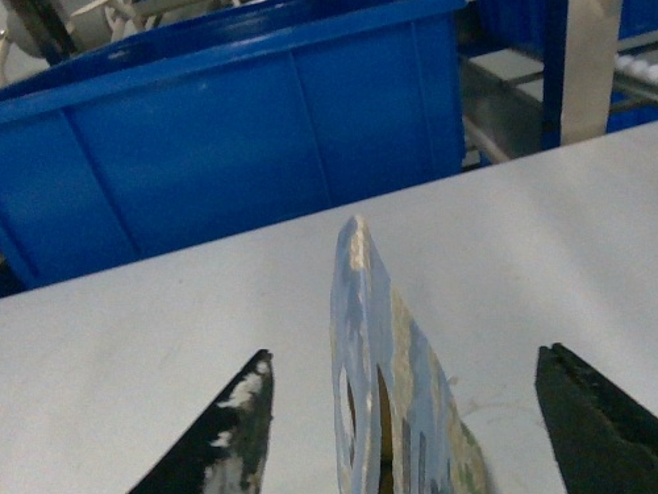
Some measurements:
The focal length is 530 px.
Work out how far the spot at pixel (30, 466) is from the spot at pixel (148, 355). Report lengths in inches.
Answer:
3.5 inches.
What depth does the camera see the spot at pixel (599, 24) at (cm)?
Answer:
35.9 centimeters.
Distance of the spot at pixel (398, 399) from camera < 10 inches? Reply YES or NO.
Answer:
YES.
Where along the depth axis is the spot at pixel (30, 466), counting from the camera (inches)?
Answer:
12.6 inches.
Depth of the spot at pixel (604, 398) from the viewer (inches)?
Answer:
3.1 inches.
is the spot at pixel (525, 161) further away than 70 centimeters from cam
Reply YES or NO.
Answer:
NO.
